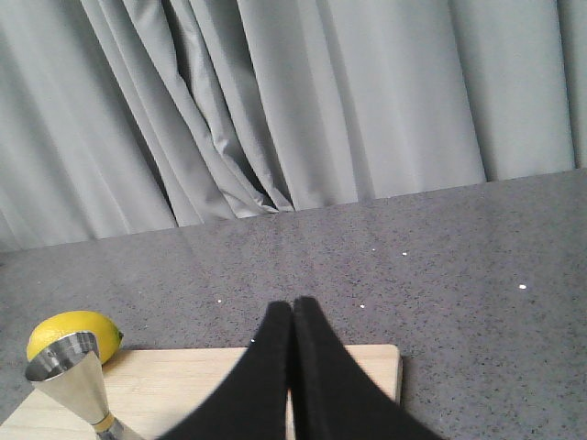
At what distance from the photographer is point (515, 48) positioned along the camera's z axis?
1.839ft

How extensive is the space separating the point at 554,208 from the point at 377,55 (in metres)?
0.297

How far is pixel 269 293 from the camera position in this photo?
0.541m

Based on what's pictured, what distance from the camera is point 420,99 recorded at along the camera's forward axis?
2.001ft

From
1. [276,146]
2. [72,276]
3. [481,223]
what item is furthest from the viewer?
[72,276]

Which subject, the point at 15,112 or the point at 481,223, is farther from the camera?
the point at 15,112

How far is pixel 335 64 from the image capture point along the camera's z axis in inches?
25.76

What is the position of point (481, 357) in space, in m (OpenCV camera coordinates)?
(0.151, 0.120, 0.369)

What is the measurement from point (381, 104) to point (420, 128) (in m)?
0.068

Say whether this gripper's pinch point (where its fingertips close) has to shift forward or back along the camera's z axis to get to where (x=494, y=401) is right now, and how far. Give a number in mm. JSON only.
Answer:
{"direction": "forward", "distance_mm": 214}

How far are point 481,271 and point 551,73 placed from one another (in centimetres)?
27.6

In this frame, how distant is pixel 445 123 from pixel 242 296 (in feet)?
1.173

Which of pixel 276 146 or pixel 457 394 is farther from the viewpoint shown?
pixel 276 146

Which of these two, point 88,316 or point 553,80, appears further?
point 553,80

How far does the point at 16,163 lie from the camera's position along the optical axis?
2.736ft

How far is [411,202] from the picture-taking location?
25.53 inches

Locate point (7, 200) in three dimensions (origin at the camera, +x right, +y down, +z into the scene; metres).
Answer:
(-0.565, -0.020, 0.885)

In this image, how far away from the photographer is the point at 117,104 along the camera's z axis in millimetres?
752

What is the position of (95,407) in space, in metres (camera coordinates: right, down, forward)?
(-0.140, 0.137, 0.314)

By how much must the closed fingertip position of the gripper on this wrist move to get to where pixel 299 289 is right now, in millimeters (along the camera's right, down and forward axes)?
(2, 61, 413)

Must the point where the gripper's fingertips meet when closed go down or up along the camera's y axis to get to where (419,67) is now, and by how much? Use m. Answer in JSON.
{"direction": "up", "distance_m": 0.219}

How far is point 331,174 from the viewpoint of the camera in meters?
0.718

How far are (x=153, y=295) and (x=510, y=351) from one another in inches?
17.60

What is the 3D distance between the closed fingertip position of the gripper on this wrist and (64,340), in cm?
27.0

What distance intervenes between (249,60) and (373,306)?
39.9cm

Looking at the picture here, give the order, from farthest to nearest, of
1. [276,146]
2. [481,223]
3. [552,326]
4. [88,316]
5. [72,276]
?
[72,276], [276,146], [481,223], [88,316], [552,326]

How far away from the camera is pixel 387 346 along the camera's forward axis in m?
0.384
